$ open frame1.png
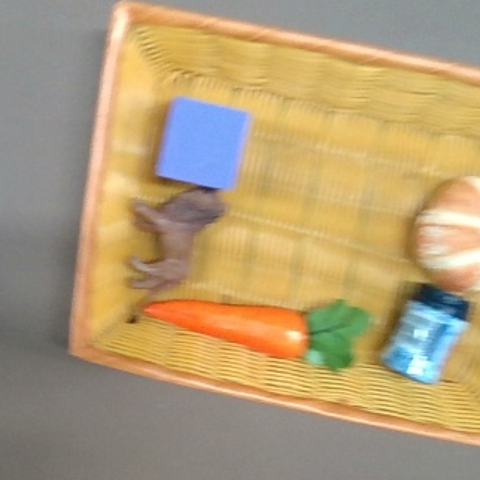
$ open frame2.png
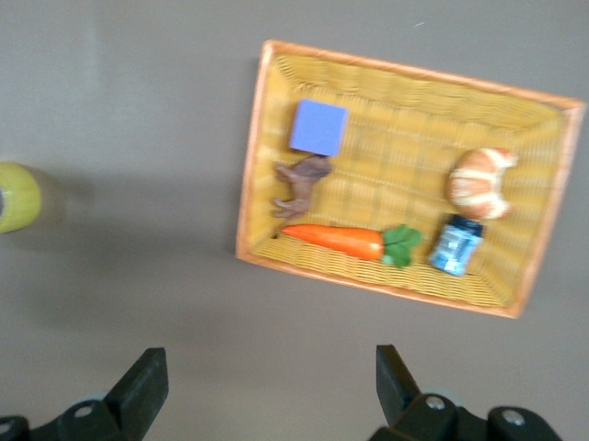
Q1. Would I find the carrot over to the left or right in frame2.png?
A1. right

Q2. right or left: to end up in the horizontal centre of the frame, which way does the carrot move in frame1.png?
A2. left

